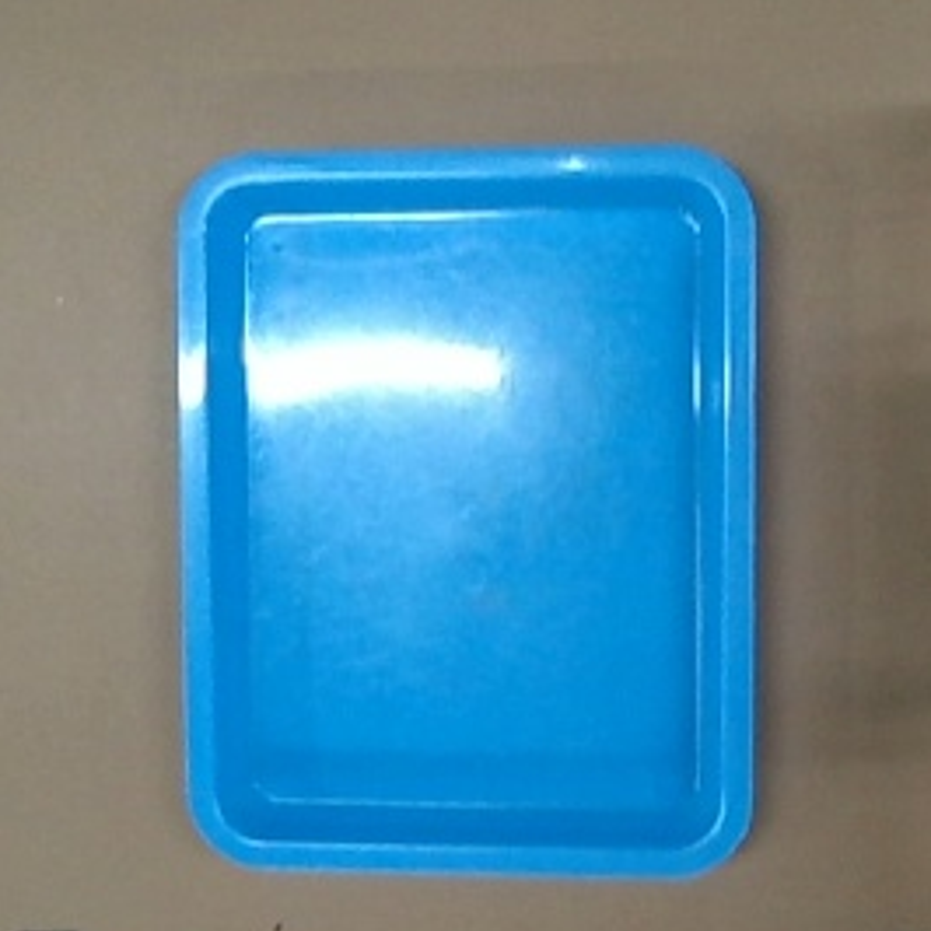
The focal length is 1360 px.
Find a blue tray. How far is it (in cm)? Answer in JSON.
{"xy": [467, 362], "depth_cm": 64.1}
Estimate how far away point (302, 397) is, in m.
0.648
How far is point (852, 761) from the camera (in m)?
0.641
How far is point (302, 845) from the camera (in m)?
0.639
